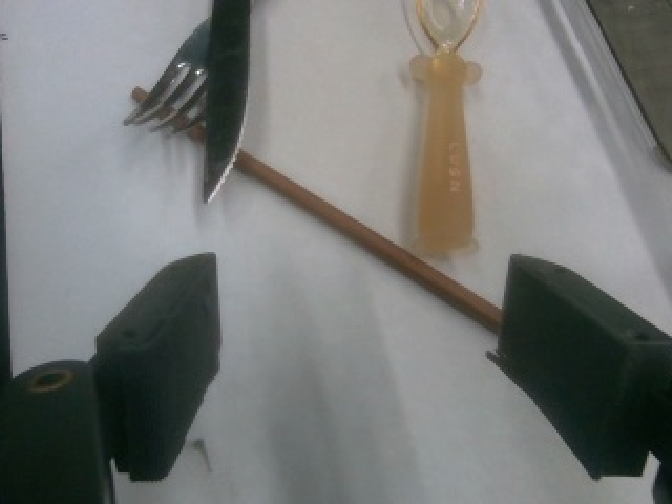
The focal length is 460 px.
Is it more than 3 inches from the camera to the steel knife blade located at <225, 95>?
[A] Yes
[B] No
[A] Yes
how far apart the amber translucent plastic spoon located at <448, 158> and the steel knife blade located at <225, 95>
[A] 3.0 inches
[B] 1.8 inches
[A] 3.0 inches
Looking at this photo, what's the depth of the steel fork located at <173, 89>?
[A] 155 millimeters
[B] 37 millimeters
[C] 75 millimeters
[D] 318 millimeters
[A] 155 millimeters
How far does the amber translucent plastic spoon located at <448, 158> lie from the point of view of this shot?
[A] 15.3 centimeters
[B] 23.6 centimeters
[A] 15.3 centimeters
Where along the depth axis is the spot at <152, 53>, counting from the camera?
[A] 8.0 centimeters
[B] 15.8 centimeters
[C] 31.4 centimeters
[B] 15.8 centimeters
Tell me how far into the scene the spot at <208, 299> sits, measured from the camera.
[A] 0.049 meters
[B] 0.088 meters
[B] 0.088 meters
